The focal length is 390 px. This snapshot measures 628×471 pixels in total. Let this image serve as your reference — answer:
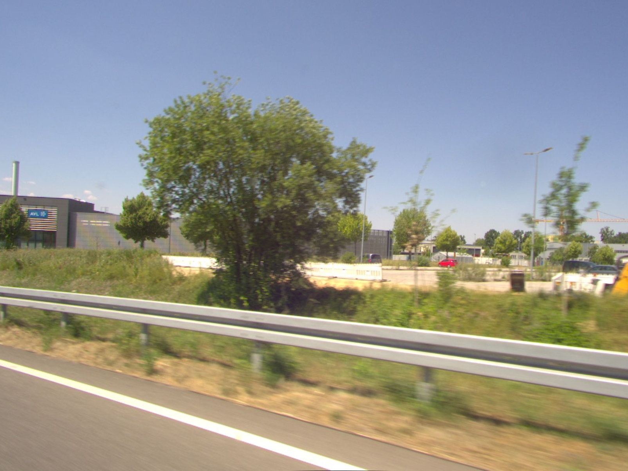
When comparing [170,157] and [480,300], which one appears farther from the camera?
[170,157]

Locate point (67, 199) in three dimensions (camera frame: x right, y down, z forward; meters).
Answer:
(-49.73, -6.92, 81.55)

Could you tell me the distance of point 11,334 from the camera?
22.0 ft

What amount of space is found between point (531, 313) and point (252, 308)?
356 inches

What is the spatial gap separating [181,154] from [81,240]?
270 ft

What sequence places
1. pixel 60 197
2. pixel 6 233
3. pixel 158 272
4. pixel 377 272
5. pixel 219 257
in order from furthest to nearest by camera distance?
pixel 60 197
pixel 6 233
pixel 377 272
pixel 158 272
pixel 219 257

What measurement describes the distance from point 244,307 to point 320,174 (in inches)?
209

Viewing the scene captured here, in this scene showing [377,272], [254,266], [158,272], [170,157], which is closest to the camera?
[170,157]

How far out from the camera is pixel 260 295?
1359cm

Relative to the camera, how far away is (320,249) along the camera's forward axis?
43.8 ft

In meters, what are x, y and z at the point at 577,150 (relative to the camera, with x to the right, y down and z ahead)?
(7.19, -2.22, 10.14)

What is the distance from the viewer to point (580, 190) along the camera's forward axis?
1043 cm

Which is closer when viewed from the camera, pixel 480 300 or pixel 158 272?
pixel 480 300

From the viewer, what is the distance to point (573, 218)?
9683 mm

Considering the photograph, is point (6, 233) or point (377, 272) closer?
point (377, 272)

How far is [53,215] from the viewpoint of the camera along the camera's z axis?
8187 cm

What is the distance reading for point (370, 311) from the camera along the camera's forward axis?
12.4 metres

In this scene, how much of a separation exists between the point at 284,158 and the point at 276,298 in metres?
4.77

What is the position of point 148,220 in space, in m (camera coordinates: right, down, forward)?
(-27.11, -2.29, 65.13)

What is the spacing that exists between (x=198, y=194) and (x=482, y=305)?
407 inches

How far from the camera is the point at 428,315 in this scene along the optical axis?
11.8 m

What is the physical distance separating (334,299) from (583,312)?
25.2ft

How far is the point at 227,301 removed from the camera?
1582cm
